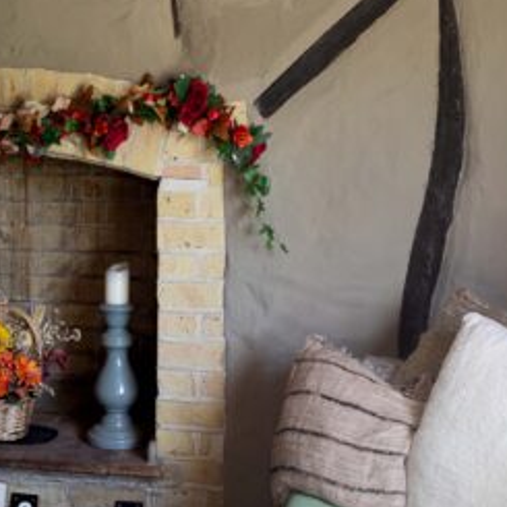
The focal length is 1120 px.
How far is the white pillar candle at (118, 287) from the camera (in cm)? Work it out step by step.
Edge pixels: (118, 263), (116, 306)
Real size ≈ 13.1 cm
Size in the image = √((118 - 116)² + (306 - 263)²) = 43 px
Depth = focal length · real size / size in the image = 1120 · 13.1 / 43 = 341.2 cm
